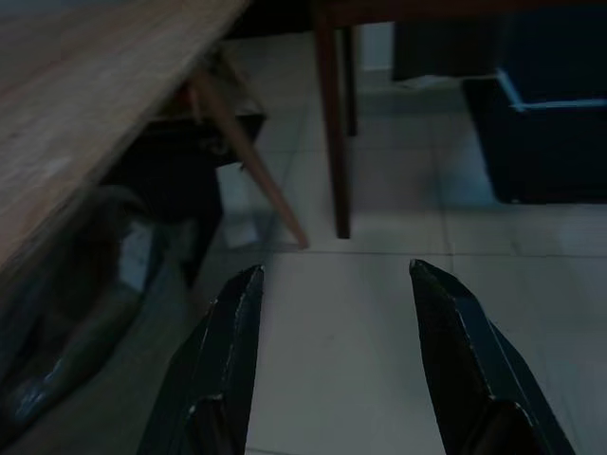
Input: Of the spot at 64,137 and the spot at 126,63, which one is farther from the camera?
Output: the spot at 126,63
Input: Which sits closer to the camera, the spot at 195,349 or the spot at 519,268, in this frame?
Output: the spot at 195,349
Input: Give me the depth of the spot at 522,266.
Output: about 94.3 cm
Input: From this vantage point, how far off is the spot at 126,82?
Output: about 45.8 cm
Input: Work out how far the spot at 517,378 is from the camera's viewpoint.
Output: about 6.8 cm
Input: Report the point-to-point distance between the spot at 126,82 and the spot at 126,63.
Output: about 7.5 cm
